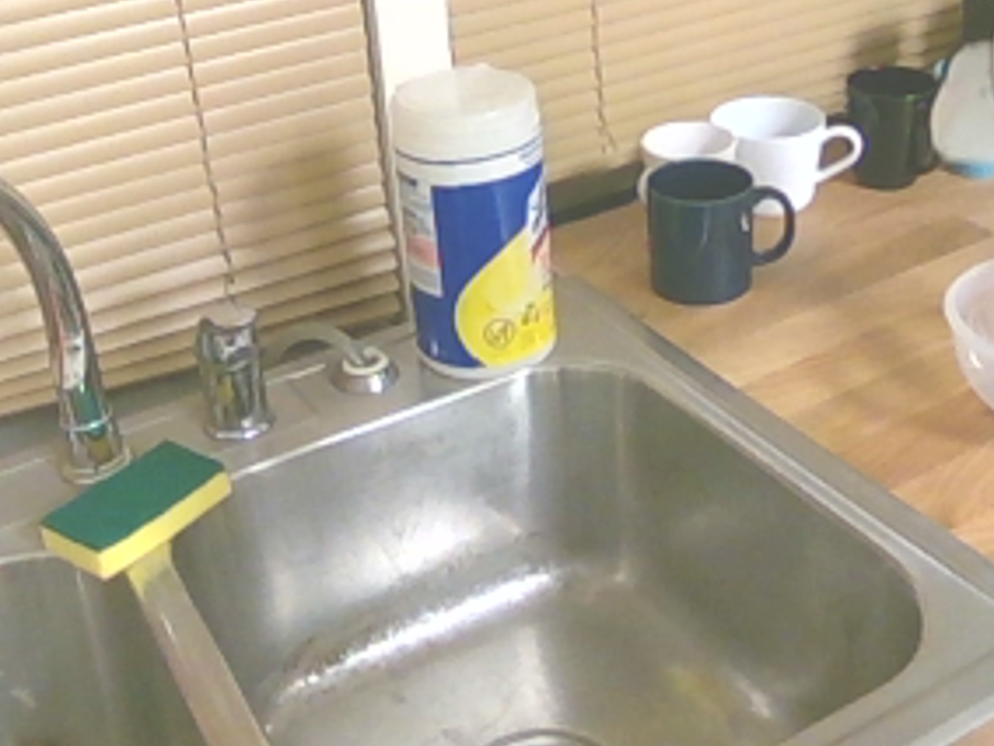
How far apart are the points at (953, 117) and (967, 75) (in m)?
0.030
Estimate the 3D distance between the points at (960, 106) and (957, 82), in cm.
1.6
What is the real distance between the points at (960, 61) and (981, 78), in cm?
1.7
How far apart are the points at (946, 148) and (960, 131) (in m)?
0.017
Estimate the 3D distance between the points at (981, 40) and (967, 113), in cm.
4.9
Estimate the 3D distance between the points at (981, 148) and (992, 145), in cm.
0.7
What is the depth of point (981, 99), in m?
0.826
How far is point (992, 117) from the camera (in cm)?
83.9
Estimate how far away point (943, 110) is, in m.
0.841
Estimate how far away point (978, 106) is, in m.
0.831
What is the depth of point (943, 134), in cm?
85.2
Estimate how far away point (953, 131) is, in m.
0.849
